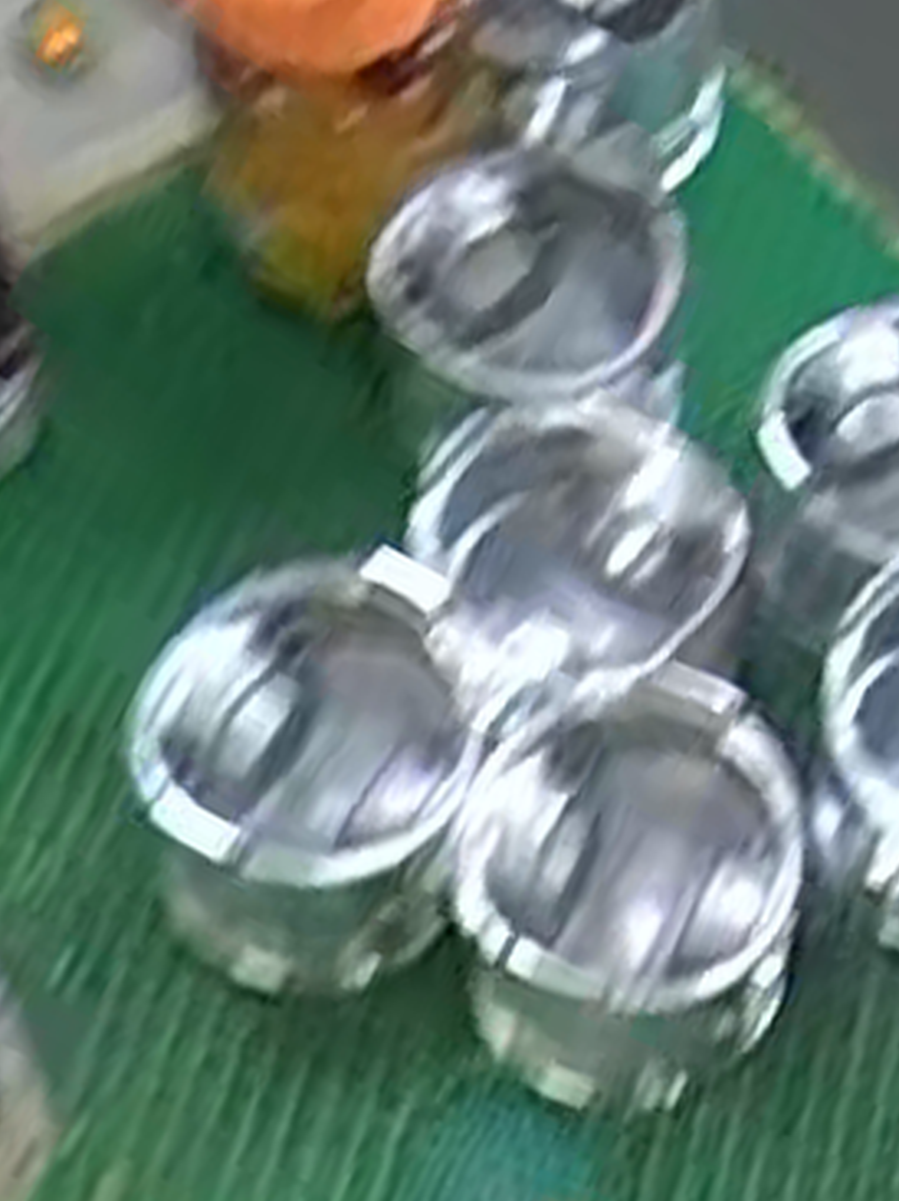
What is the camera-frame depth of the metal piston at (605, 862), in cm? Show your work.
Edge pixels: (632, 674), (632, 1115)
Actual size across the view ≈ 12.0 cm
Apparent size = 1115 - 674 = 441 px
Focal length ≈ 2230 px
Distance = focal length * actual size / apparent size = 2230 * 12.0 / 441 = 60.7 cm
